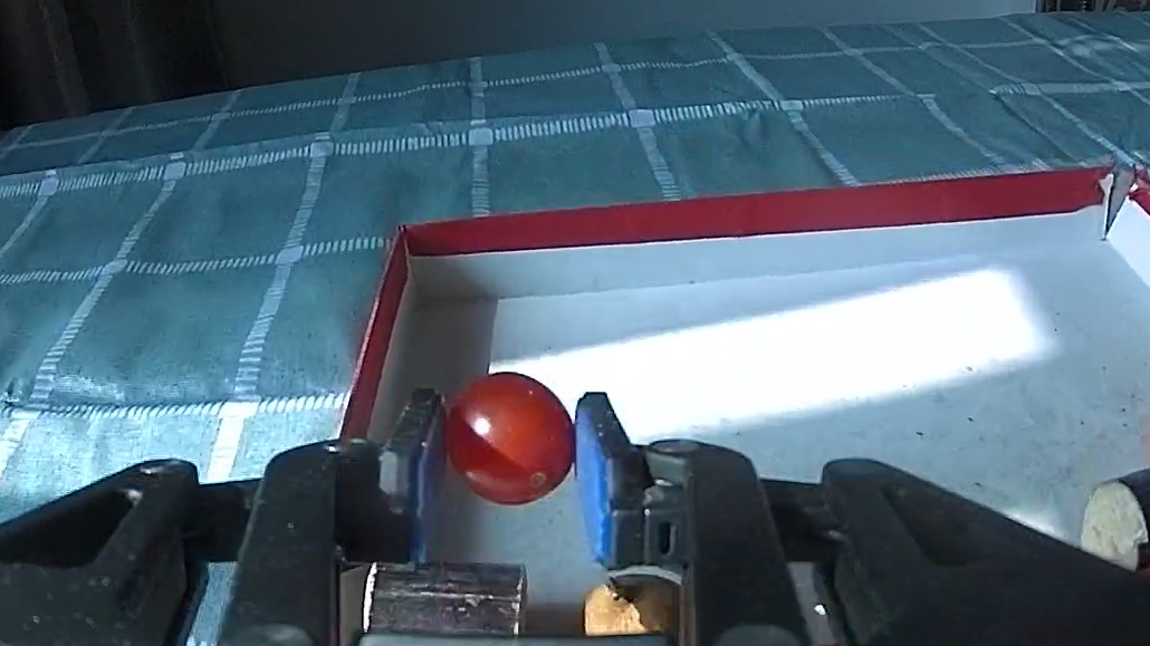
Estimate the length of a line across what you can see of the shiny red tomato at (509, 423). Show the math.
True size ≈ 2.4 cm
Opposite edges: (509, 372), (509, 505)
Size in the image = 505 - 372 = 133 px
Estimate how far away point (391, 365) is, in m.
0.267
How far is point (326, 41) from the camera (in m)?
1.231
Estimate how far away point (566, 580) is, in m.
0.203
